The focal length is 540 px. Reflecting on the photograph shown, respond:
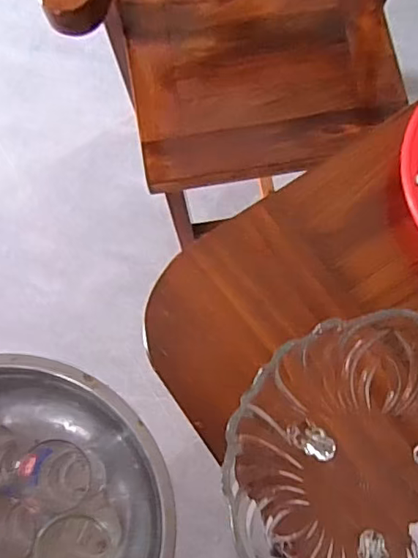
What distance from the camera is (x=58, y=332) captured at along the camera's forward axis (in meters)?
1.314

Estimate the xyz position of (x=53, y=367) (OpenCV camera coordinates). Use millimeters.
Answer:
(-124, 76, 437)

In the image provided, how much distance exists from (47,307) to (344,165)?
3.075ft

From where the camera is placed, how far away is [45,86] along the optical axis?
5.283 ft

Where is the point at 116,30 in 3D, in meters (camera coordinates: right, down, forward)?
(-0.158, -0.420, 1.103)

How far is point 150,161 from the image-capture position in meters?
0.985

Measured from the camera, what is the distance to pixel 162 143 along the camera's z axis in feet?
3.299

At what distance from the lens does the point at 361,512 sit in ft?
1.372

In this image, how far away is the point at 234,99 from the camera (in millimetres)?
1035

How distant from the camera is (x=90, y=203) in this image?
1.424 metres

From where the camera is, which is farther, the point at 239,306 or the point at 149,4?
the point at 149,4

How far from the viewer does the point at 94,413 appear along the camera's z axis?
457 millimetres

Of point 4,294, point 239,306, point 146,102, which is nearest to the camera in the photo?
point 239,306

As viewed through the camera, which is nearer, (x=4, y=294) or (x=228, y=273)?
(x=228, y=273)

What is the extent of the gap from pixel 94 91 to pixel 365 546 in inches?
56.40

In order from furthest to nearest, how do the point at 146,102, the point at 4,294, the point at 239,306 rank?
the point at 4,294 → the point at 146,102 → the point at 239,306

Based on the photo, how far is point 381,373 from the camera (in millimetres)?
422

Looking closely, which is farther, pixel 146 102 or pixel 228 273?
pixel 146 102

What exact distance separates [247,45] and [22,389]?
0.825 m

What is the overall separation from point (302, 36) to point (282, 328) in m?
0.725

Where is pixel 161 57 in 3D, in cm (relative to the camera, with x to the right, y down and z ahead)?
(-7.7, -36.7, 106.8)

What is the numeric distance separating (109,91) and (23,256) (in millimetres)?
507

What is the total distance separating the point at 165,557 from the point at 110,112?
1.341 metres
